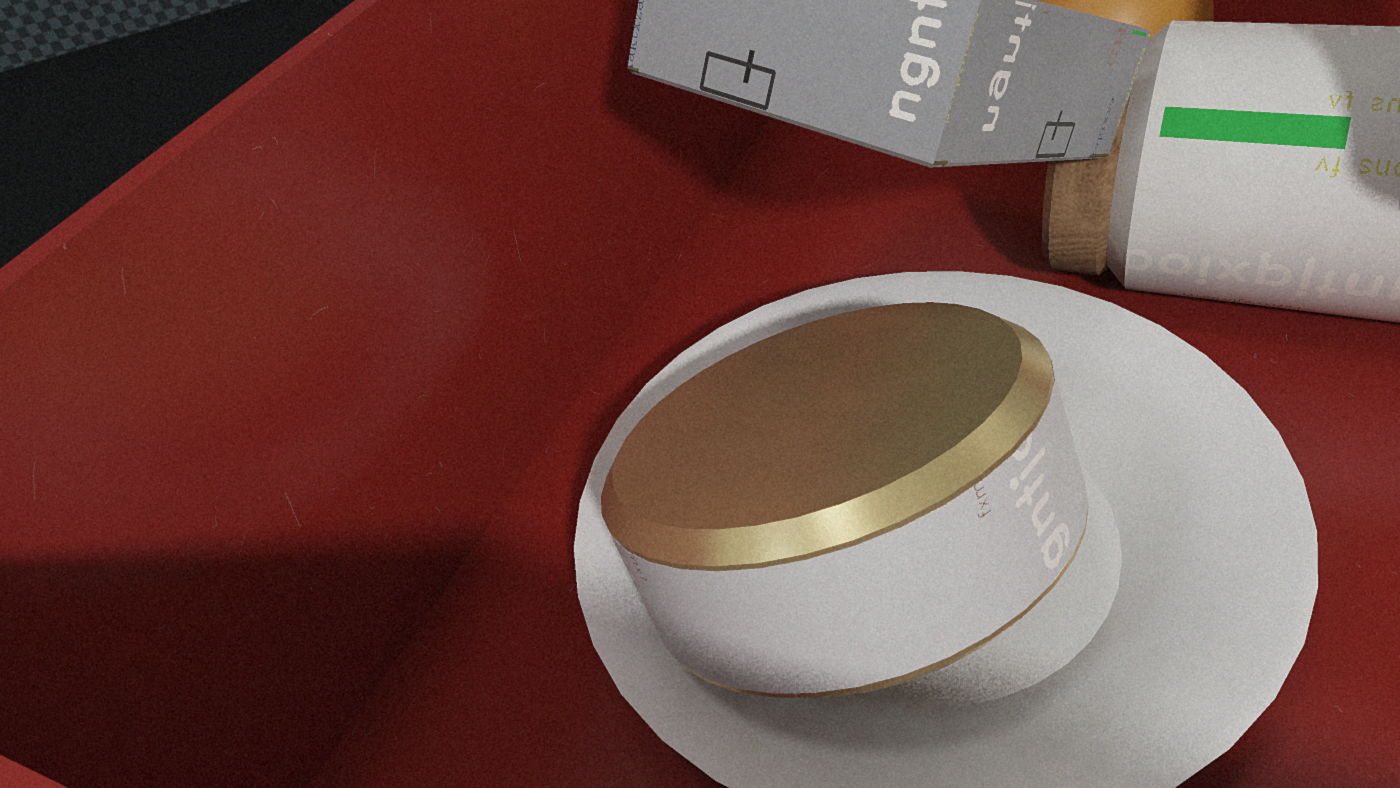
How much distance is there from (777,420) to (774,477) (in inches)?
0.80

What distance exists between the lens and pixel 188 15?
102.94 inches

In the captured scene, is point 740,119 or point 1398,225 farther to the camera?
point 740,119

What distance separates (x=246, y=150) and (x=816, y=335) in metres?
0.112

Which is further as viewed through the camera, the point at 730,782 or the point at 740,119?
the point at 740,119

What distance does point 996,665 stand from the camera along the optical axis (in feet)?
0.660

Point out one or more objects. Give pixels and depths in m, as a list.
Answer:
- jar [1246, 172]: 0.224 m

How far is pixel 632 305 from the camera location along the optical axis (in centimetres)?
30.1

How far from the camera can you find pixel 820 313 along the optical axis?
0.866 feet

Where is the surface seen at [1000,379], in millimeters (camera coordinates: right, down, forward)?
(49, -2, 173)

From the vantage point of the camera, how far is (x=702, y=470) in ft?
0.602

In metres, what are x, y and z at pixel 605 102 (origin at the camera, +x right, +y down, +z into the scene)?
(-0.024, -0.074, 0.269)

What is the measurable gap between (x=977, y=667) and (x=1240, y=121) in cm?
12.8

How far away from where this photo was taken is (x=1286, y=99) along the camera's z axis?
0.221m

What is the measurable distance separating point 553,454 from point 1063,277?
0.469 ft

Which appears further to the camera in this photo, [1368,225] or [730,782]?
[1368,225]

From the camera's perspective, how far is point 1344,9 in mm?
355

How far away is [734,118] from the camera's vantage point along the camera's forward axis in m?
0.342
